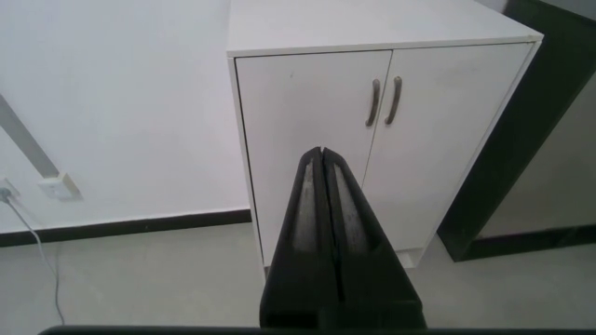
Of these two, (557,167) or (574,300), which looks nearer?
(557,167)

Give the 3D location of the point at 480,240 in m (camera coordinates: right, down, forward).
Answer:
(0.649, 0.242, 1.070)

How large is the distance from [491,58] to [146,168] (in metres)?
0.980

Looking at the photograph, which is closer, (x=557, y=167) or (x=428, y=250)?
(x=557, y=167)

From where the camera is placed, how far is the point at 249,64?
1.577ft

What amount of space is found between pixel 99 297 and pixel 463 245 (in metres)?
1.275

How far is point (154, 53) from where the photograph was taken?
0.758 meters

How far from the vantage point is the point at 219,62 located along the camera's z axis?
795 millimetres

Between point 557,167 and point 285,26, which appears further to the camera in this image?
point 557,167

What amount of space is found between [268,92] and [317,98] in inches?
3.52

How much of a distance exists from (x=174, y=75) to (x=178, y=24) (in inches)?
5.22

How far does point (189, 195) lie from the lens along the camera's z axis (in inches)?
44.16

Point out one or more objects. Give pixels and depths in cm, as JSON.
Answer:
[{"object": "handles", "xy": [395, 102], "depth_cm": 58.4}, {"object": "white cabinet", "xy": [372, 140], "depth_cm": 64.9}]

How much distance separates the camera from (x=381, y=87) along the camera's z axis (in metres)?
0.561

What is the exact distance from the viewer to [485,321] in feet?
3.338

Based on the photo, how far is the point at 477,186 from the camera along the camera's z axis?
38.28 inches

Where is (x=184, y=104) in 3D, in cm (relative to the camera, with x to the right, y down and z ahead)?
(-31.5, -18.9, 86.5)

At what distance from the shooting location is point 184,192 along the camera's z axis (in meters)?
1.103
